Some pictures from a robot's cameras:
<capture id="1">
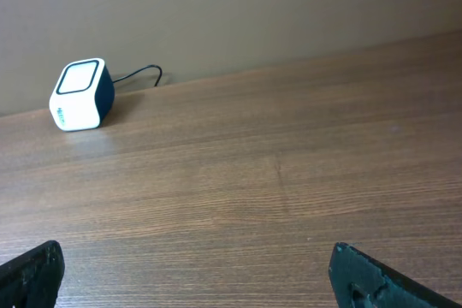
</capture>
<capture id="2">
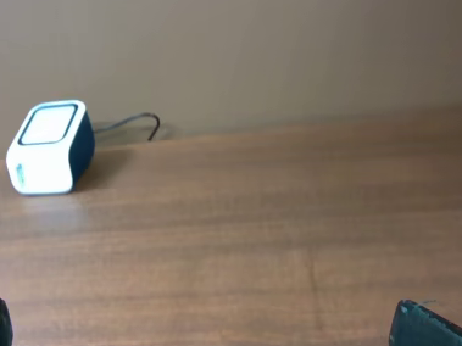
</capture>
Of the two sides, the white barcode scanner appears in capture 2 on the left.
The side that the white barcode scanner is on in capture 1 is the left.
